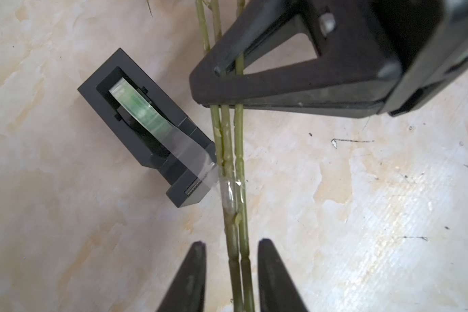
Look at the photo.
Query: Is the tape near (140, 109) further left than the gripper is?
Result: yes
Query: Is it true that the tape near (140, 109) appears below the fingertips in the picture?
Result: No.
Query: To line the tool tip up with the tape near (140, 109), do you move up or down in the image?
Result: That's a move up.
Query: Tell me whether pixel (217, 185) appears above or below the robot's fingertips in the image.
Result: In the image, pixel (217, 185) is above the robot's fingertips.
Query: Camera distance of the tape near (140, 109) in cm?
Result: Somewhere near 15.2 cm.
